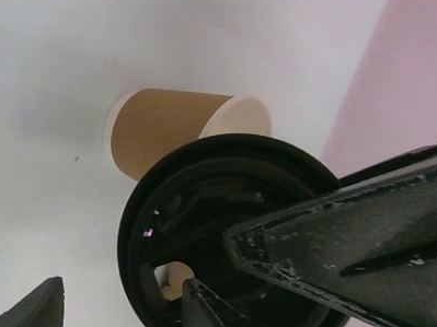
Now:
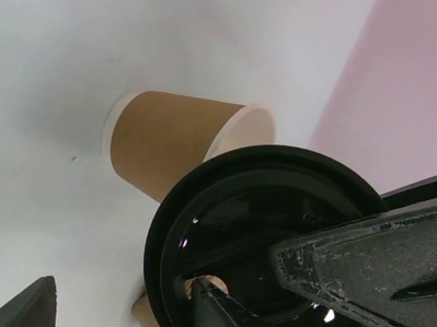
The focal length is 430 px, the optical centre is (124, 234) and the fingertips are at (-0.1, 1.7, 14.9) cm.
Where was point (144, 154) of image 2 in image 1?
[140, 150]
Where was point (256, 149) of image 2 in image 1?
[217, 138]
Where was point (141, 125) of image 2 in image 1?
[137, 122]
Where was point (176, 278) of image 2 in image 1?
[144, 266]
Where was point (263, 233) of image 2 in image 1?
[221, 218]
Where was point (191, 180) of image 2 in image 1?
[155, 173]
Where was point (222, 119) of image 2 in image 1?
[211, 111]
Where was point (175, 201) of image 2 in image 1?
[142, 193]
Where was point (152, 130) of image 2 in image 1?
[147, 126]
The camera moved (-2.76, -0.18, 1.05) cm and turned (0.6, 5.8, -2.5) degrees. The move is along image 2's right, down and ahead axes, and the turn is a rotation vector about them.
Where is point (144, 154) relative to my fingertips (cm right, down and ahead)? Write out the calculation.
Same point in image 1: (140, 150)
Lens distortion: small
Without the rotation = (140, 150) rotated by (-0.6, -5.8, 2.5) degrees = (100, 154)
Shift in x = 100 - 144 = -44 px
Pixels from centre = 100 - 124 = -24 px
Depth = (focal length · move right - pixels from centre · move ahead) / shift = (430 · (-2.76) - (-24) · 1.05) / (-44) = (-1186.8 - (-25.2)) / (-44) = -1161.6 / (-44) = 26.4 cm
Right of the camera = (x - centre x) · depth / focal length = (144 - 124) · 26.4 / 430 = 1.2 cm
Down from the camera = (y - centre y) · depth / focal length = (154 - 234) · 26.4 / 430 = -4.9 cm
Offset = (right, down, depth) - fingertips = (1.2, -4.9, 26.4) - (-0.1, 1.7, 14.9) = (1.3, -6.6, 11.5) cm
Is that point where the fingertips would close? no
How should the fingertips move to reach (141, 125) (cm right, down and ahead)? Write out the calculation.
Same point in image 1: (137, 122)
Lens distortion: small
Without the rotation = (137, 122) rotated by (-0.6, -5.8, 2.5) degrees = (98, 126)
Shift in x = 98 - 141 = -43 px
Pixels from centre = 98 - 124 = -26 px
Depth = (focal length · move right - pixels from centre · move ahead) / shift = (430 · (-2.76) - (-26) · 1.05) / (-43) = (-1186.8 - (-27.3)) / (-43) = -1159.5 / (-43) = 27.0 cm
Right of the camera = (x - centre x) · depth / focal length = (141 - 124) · 27.0 / 430 = 1.1 cm
Down from the camera = (y - centre y) · depth / focal length = (125 - 234) · 27.0 / 430 = -6.8 cm
Offset = (right, down, depth) - fingertips = (1.1, -6.8, 27.0) - (-0.1, 1.7, 14.9) = (1.2, -8.5, 12.1) cm
Is that point where the fingertips would close? no
